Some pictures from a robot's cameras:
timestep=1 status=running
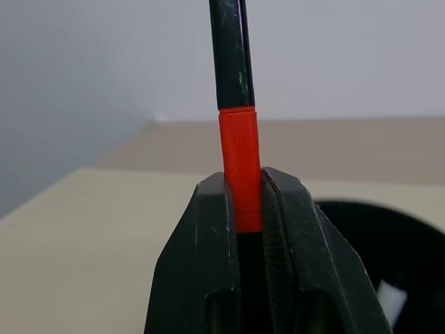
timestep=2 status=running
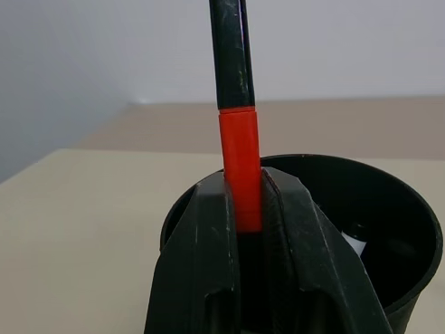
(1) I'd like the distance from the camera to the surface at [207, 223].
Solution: 6.9 cm
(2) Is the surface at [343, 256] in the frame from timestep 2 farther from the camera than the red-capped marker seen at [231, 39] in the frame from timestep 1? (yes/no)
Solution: No
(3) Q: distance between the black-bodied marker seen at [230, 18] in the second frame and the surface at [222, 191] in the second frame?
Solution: 4.4 cm
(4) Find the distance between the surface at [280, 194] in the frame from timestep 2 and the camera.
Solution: 7.7 cm
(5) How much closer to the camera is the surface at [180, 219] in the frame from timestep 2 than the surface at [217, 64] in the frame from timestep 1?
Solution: 2.1 cm
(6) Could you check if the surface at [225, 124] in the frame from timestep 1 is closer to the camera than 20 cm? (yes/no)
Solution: Yes
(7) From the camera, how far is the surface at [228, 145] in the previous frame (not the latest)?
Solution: 9.2 cm
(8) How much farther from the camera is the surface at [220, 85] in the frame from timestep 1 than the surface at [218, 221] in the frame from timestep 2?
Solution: 2.4 cm
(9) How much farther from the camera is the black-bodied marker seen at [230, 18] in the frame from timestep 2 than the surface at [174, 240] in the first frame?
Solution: 2.2 cm
